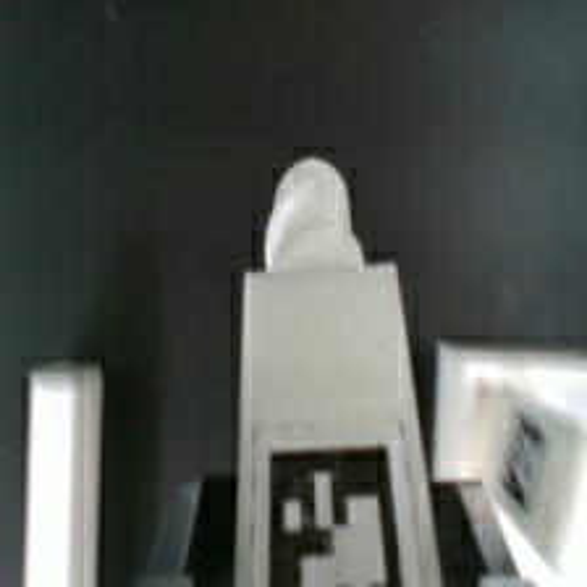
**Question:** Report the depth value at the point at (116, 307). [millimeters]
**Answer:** 229 millimeters

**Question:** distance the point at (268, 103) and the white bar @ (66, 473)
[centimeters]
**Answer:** 15.5 centimeters

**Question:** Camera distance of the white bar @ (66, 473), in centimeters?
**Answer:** 22.0 centimeters

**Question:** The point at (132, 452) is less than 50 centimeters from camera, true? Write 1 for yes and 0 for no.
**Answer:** 1

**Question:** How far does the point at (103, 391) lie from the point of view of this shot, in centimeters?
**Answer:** 23.0 centimeters

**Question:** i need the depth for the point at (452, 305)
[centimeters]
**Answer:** 23.6 centimeters

